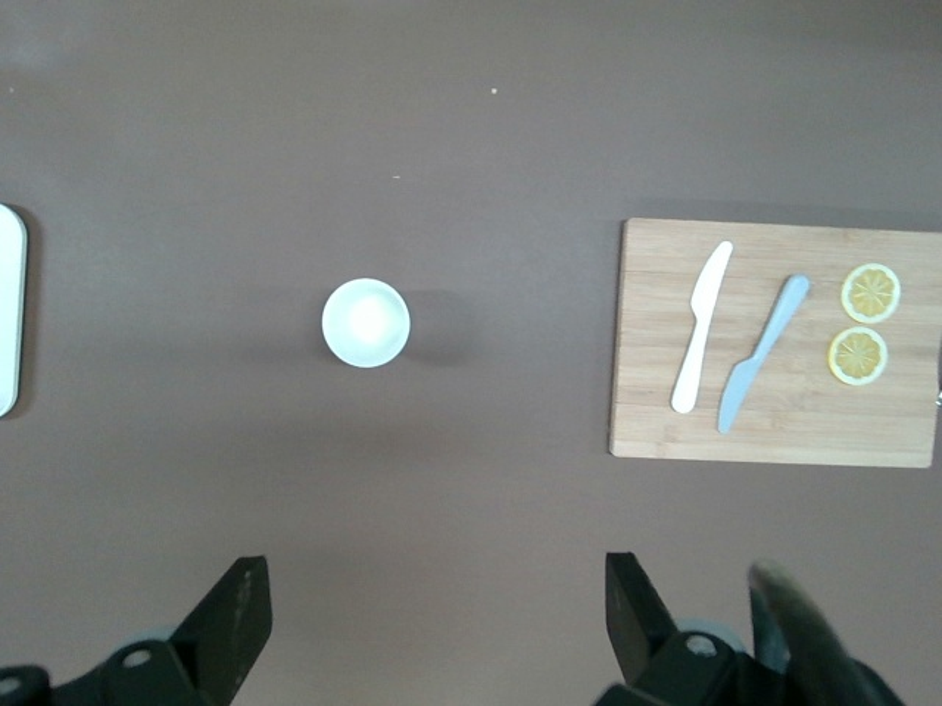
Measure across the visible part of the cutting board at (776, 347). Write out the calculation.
Physical size ≈ 23.7 cm
Opposite edges: (771, 462), (782, 225)
Size in pixels = √((782 - 771)² + (462 - 225)²) = 237 px
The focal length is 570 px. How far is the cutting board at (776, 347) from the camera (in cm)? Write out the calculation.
Depth = focal length · physical size / size in pixels = 570 · 23.7 / 237 = 57.0 cm
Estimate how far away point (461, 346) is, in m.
0.57
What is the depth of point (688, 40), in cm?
54.7
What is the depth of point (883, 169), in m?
0.56
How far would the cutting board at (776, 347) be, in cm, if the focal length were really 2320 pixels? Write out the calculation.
Depth = focal length · physical size / size in pixels = 2320 · 23.7 / 237 = 232.0 cm
